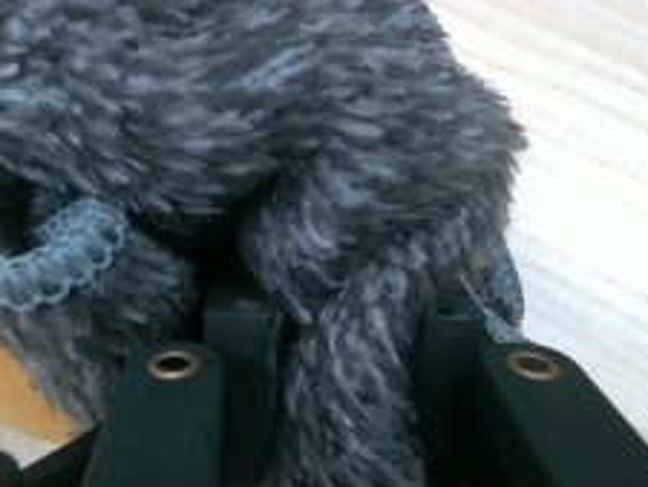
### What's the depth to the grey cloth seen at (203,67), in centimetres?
Its depth is about 7.0cm.

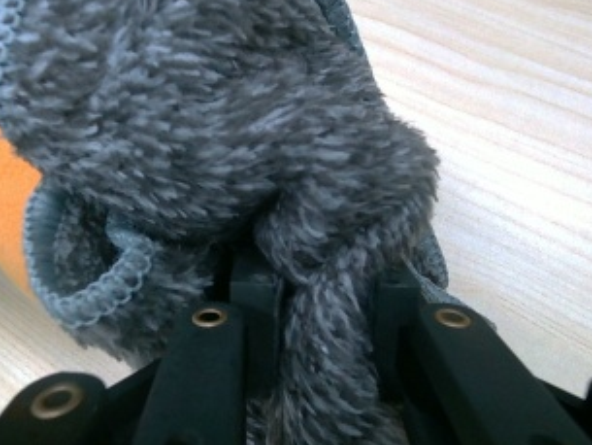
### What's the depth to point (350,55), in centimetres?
Its depth is about 8.5cm.

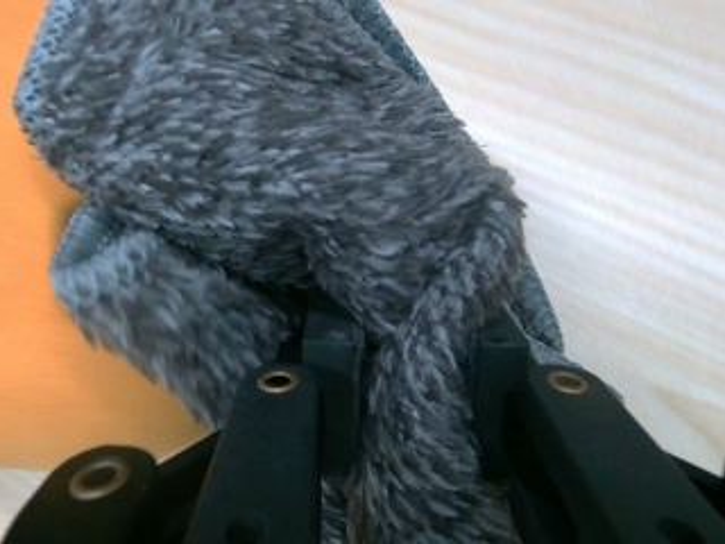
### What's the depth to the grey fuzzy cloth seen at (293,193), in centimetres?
Its depth is about 7.9cm.

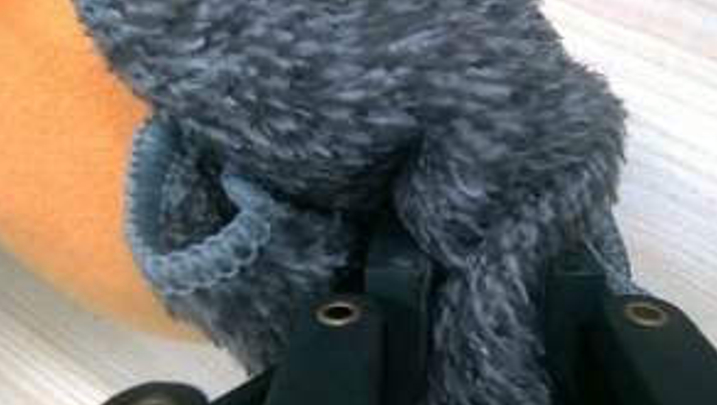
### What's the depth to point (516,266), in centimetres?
Its depth is about 7.5cm.

